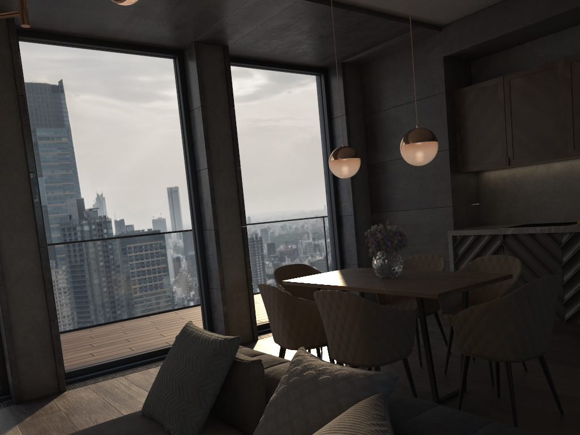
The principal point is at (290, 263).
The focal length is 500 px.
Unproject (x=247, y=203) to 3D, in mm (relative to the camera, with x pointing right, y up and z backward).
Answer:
(-471, 659, -5515)

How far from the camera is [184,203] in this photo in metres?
5.07

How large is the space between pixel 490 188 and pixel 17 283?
185 inches

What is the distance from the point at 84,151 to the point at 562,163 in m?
4.50

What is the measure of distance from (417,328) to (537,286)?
1446mm

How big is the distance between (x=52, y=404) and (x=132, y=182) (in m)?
2.08

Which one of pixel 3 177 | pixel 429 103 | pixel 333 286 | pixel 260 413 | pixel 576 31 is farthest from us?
pixel 429 103

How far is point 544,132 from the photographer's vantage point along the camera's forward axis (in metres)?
4.61

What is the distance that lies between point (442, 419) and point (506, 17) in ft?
14.4

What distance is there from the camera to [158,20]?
4224mm

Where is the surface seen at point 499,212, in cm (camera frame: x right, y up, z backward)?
(228, 56, -544)

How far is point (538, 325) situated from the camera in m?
2.63

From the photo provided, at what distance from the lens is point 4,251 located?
389 cm

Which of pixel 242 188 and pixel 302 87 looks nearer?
pixel 242 188

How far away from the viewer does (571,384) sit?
10.8 ft

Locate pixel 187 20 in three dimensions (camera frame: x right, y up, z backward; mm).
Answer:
(-880, 2078, -4282)

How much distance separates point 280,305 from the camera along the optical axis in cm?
324

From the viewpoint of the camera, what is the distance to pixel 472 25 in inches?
192

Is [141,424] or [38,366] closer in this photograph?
[141,424]

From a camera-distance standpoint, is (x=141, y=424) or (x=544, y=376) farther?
(x=544, y=376)

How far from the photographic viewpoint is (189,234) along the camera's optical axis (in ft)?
16.8

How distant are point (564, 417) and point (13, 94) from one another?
4.43 metres

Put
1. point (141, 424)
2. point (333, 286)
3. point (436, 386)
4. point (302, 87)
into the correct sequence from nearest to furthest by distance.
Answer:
point (141, 424) → point (436, 386) → point (333, 286) → point (302, 87)
